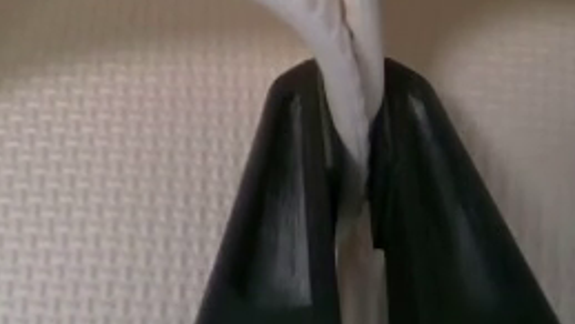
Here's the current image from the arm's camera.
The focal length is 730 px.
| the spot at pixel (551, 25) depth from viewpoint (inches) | 5 |
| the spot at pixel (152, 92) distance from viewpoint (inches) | 5 |
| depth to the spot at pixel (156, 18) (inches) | 5 |
